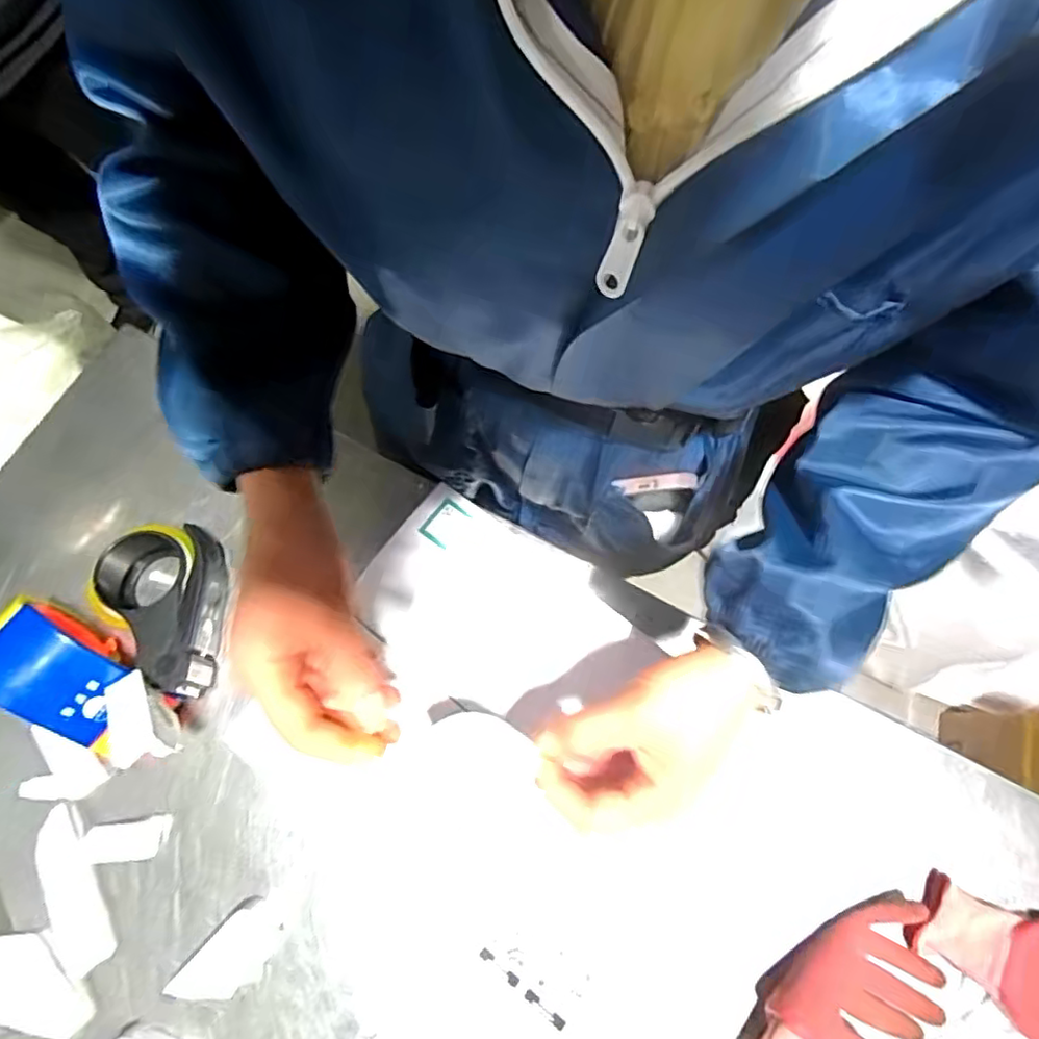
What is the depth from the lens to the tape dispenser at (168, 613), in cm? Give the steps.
Edges: (184, 524), (184, 702)
Actual size across the line of sight ≈ 16.6 cm
Size in the image = 702 - 524 = 178 px
Focal length ≈ 640 px
Distance = focal length * actual size / size in the image = 640 * 16.6 / 178 = 59.7 cm
